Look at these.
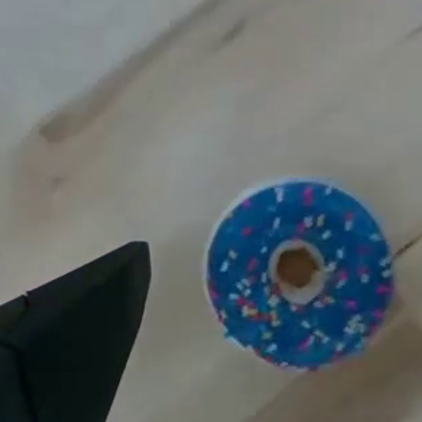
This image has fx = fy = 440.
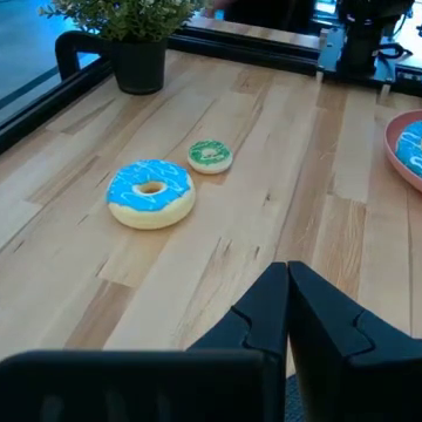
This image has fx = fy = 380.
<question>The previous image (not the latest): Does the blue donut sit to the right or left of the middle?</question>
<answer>right</answer>
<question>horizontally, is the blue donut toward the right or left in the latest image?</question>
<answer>left</answer>
